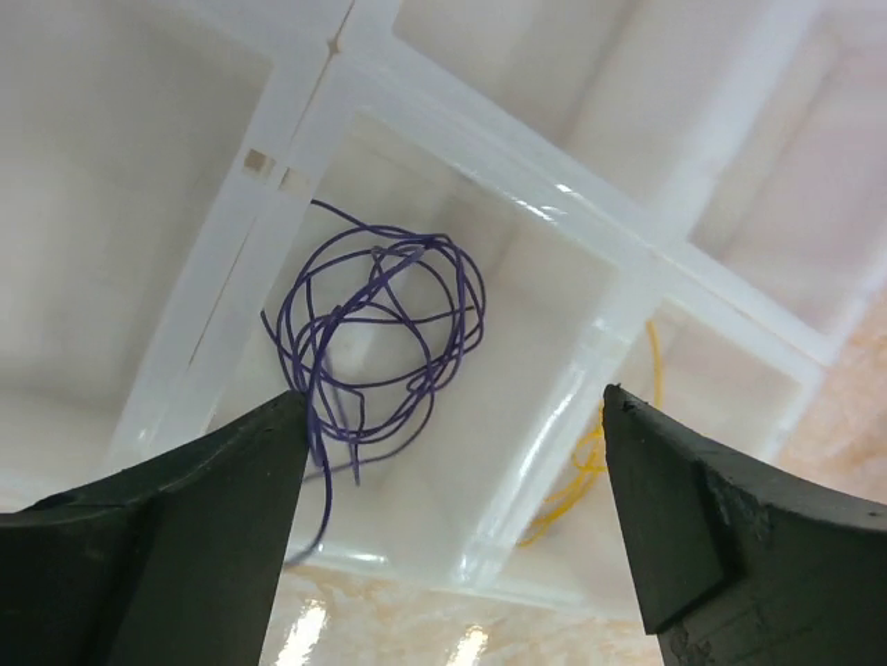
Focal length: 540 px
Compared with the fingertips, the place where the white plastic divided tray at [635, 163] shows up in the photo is higher.
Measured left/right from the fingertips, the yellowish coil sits 7.9 centimeters to the right.
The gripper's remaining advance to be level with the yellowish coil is 6.3 centimeters.
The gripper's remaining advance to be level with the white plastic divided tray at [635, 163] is 9.2 centimeters.
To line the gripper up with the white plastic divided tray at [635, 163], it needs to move 6.5 centimeters to the right.
